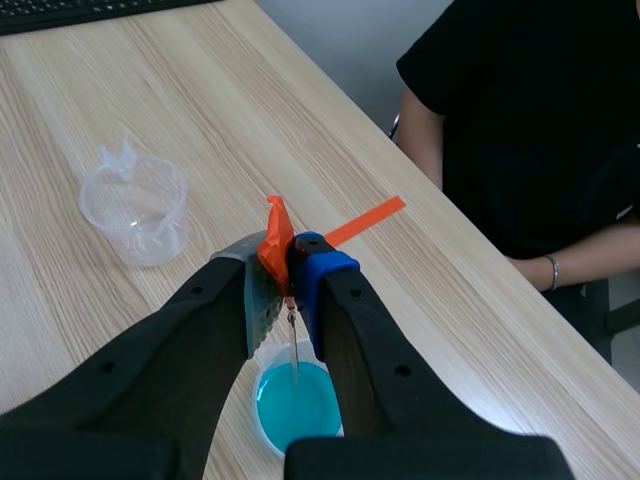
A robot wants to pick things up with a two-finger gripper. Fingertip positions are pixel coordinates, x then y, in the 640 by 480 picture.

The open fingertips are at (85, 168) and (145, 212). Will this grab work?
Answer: Yes

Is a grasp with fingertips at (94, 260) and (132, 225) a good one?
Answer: Yes

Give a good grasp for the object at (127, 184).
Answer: [[76, 225], [143, 205]]

